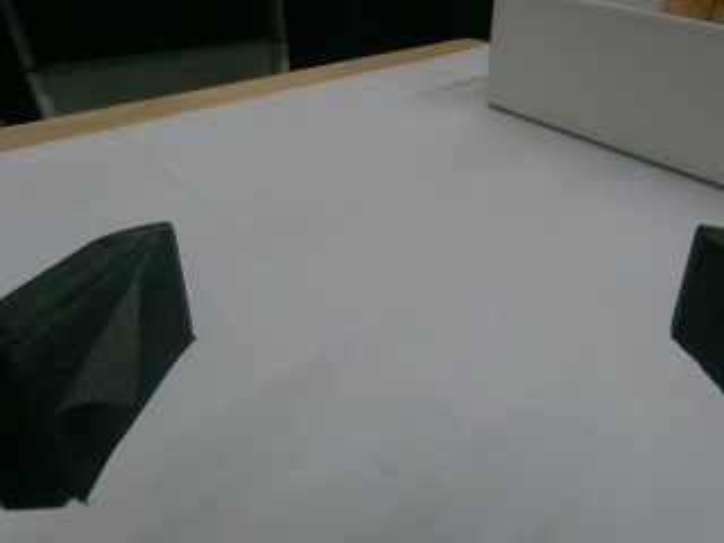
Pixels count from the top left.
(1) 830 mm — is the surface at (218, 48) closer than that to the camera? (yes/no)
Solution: No
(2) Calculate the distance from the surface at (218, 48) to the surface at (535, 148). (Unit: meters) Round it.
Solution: About 1.67 m apart.
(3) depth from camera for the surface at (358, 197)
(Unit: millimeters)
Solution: It's 300 mm away.
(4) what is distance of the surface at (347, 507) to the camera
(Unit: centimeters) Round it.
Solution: 15 cm.
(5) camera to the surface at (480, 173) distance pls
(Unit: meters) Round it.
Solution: Its depth is about 0.33 m.
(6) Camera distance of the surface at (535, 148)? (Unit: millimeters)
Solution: Its depth is about 364 mm.
